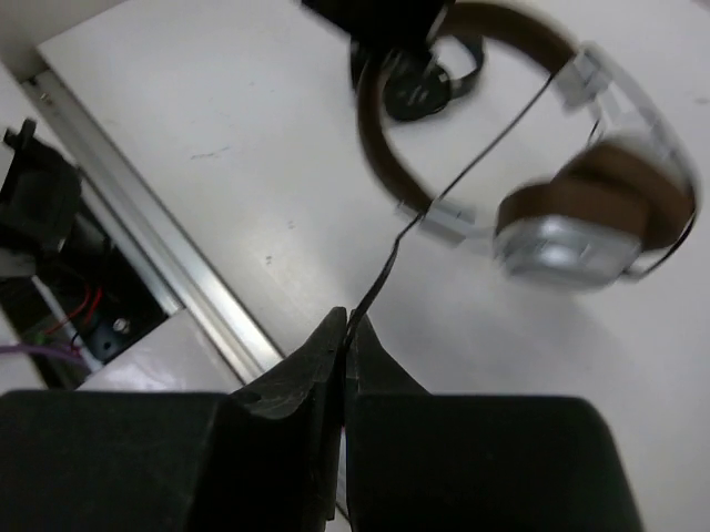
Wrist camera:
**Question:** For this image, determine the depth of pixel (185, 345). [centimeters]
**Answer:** 37.9 cm or so.

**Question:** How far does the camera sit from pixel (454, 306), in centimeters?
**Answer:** It's about 40.5 cm away.

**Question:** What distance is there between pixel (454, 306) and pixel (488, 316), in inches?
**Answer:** ~1.3 in

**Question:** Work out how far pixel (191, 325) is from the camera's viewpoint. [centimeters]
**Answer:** It's 38.5 cm away.

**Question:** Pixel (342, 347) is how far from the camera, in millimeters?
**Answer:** The depth is 104 mm.

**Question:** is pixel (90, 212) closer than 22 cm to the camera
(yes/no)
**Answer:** No

